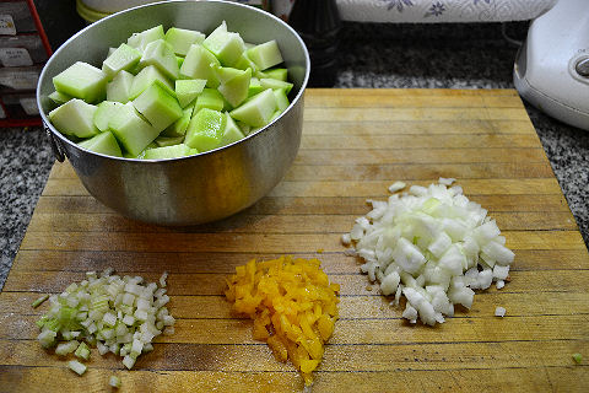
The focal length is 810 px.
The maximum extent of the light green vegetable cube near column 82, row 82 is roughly four centimetres.
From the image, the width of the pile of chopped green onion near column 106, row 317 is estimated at ten centimetres.
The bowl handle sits sixty-six centimetres from the camera.
